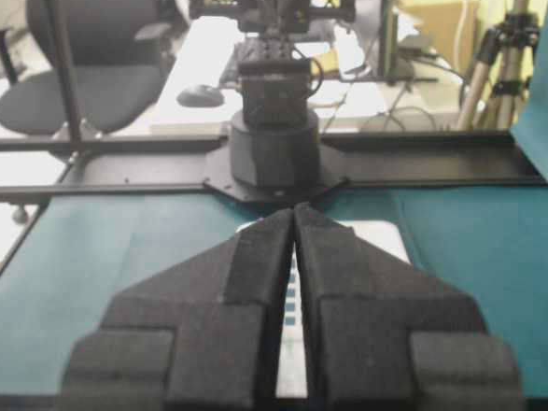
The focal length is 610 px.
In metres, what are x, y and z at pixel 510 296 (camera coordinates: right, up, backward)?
(0.233, -0.090, -0.598)

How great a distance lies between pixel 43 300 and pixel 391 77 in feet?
3.48

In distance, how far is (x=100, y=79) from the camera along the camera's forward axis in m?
2.09

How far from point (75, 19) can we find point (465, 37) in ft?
4.47

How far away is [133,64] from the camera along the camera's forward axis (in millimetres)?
2225

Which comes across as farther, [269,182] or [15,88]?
[15,88]

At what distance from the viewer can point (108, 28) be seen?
2.11 metres

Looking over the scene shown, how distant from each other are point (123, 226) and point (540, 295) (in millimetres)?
470

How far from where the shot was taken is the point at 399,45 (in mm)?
1567

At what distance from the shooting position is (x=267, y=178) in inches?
29.24

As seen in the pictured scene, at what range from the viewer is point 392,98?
1.36m

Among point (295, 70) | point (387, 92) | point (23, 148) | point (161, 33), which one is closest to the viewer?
point (295, 70)

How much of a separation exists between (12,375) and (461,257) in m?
0.46

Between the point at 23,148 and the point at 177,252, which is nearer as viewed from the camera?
the point at 177,252

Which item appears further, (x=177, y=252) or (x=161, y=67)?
(x=161, y=67)

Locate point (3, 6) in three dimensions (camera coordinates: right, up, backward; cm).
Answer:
(-149.7, 110.3, -336.4)

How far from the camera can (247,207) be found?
0.75 meters

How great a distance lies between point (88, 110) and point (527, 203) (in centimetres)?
142.2

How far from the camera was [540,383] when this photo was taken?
1.633ft

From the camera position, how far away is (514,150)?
897 mm

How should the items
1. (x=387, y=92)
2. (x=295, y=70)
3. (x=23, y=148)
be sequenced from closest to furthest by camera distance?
(x=295, y=70) → (x=23, y=148) → (x=387, y=92)

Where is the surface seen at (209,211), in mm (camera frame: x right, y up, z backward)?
(-81, -8, -760)

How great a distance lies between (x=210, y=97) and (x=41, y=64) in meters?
2.32
